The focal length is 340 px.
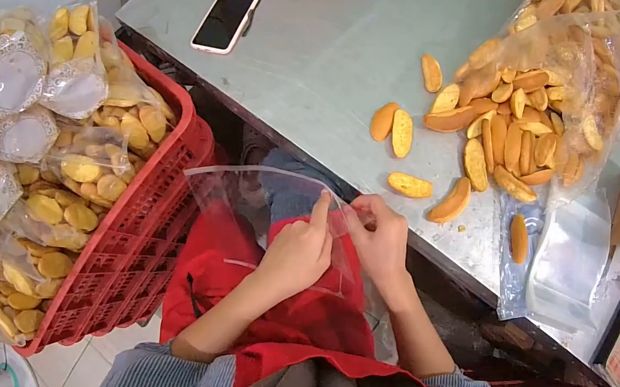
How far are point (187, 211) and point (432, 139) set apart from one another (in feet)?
1.794

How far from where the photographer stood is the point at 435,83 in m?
0.543

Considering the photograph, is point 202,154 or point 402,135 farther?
point 202,154

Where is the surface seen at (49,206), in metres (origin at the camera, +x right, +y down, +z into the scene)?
(-0.414, 0.025, 0.414)

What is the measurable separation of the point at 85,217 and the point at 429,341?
0.546 meters

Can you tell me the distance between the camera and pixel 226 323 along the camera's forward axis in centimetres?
33.5

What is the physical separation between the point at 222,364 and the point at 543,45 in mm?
743

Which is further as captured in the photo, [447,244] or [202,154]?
[202,154]

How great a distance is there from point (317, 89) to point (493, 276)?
0.431 m

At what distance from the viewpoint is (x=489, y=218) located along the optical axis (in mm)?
508

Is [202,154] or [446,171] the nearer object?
[446,171]

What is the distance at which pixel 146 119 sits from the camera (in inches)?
18.04

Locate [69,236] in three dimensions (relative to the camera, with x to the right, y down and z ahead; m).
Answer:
(-0.374, 0.071, 0.421)

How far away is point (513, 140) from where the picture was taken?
50.5 cm

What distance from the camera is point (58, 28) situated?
36.3 cm

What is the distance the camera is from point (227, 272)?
0.544 meters

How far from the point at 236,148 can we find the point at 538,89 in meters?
0.816

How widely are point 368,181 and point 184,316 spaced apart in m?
0.365

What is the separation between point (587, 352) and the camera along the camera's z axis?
45.0cm

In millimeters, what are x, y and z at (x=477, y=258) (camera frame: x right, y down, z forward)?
(270, 108, 489)

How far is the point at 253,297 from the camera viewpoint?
33.7 cm
